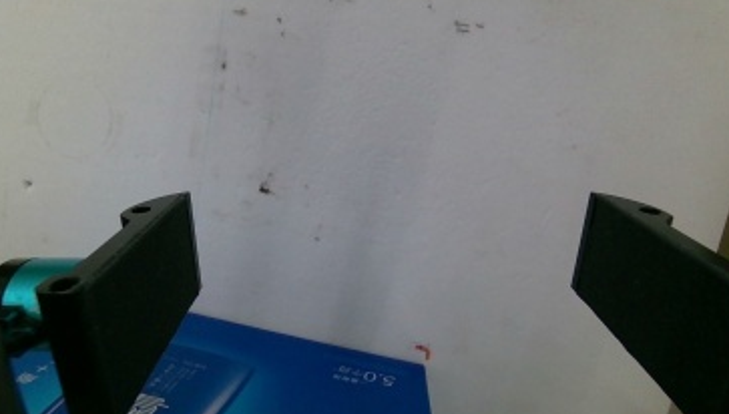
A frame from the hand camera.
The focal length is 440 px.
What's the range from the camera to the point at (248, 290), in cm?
26.6cm.
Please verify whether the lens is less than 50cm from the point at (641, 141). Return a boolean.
True
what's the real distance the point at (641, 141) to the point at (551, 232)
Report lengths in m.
0.068m.
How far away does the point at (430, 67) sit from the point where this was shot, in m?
0.245m.
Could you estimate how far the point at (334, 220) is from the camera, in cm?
25.8cm.
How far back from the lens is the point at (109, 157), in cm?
26.2cm.
